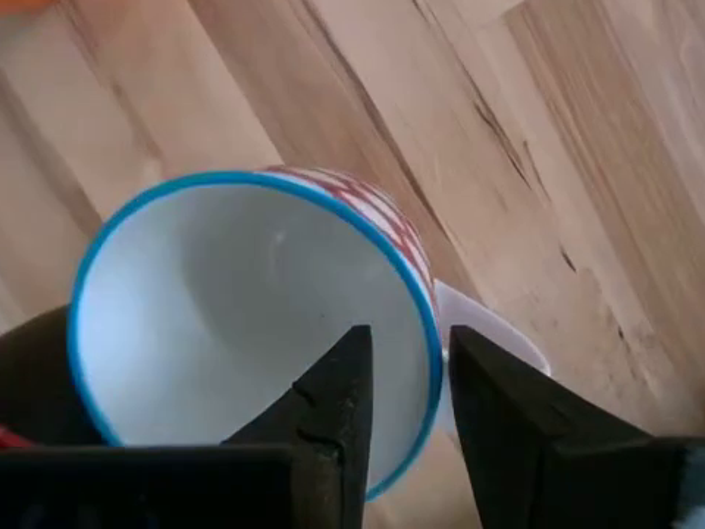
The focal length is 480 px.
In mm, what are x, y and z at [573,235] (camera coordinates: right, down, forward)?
(88, -11, 187)

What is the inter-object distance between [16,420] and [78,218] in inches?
4.71

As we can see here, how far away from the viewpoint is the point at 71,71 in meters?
0.205

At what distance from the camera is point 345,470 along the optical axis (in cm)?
6.1

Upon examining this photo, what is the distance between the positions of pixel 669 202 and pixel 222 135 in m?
0.180

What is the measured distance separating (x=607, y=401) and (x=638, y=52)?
0.141 metres

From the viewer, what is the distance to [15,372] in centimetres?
14.2

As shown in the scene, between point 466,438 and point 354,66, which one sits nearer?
point 466,438

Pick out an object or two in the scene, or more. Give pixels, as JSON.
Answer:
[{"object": "handle", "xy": [498, 332]}]

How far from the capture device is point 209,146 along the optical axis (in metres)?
0.203

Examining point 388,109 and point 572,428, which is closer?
point 572,428

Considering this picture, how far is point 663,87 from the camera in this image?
168 millimetres

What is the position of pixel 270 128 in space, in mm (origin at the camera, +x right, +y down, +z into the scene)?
(-33, -56, 197)

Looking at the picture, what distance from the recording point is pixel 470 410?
0.284 ft

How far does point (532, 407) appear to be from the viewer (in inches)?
2.67

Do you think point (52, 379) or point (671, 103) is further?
point (671, 103)

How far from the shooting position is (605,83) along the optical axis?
0.561ft

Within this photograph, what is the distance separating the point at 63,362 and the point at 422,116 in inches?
5.87
